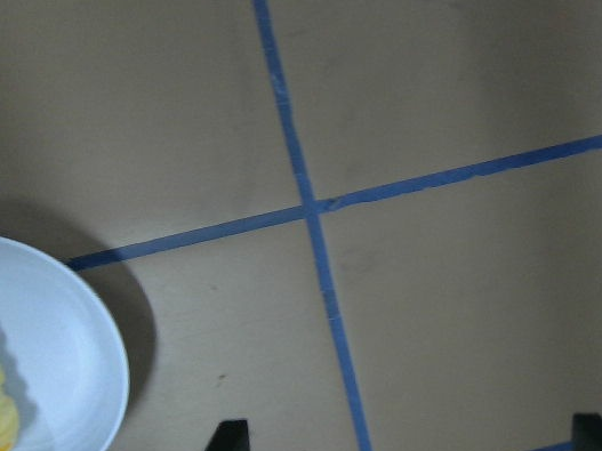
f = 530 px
fingers to the yellow lemon-like fruit forward along the tool axis: 216 millimeters.
the yellow lemon-like fruit lateral offset from the fingertips: 275 millimeters left.
